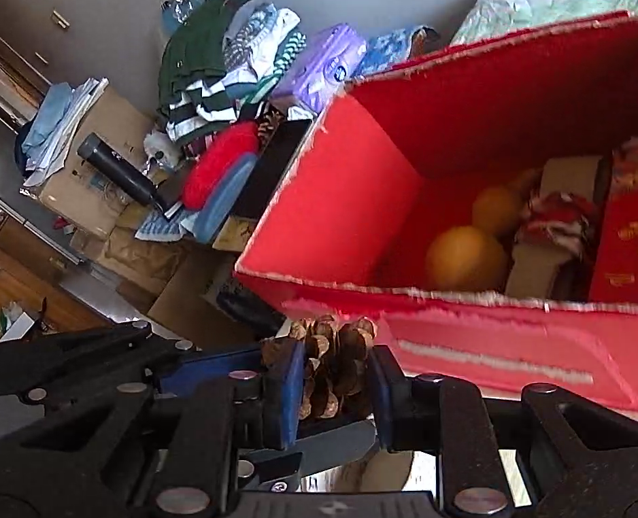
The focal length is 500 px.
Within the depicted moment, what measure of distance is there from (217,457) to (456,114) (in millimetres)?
360

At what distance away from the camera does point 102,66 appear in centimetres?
169.4

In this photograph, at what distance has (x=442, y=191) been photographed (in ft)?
1.471

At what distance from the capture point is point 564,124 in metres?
0.327

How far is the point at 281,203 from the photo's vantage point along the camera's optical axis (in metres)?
0.366

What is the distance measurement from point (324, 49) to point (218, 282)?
918mm

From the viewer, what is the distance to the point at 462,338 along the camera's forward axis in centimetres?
24.3

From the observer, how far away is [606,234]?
0.869ft

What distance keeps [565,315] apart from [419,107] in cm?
25.7

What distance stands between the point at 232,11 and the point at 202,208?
34.2 cm

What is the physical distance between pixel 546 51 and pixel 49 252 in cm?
415.2

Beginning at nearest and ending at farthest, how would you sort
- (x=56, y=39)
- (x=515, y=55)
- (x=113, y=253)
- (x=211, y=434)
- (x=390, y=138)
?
(x=211, y=434) → (x=515, y=55) → (x=390, y=138) → (x=113, y=253) → (x=56, y=39)

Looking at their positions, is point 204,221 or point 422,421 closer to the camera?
point 422,421

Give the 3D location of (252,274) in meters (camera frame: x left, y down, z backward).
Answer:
(0.043, 0.010, -0.325)

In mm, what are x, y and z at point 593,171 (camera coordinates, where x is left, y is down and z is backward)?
(-186, -57, -305)

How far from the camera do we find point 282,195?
36.5 cm

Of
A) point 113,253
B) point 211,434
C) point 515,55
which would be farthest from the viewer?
point 113,253

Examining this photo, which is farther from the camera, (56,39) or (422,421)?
(56,39)

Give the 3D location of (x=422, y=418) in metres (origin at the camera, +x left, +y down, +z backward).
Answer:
(-0.019, 0.030, -0.090)

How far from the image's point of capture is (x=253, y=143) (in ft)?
2.561

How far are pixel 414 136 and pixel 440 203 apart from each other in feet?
0.210

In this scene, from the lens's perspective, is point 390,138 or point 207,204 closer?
point 390,138

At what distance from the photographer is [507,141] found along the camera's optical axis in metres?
0.373
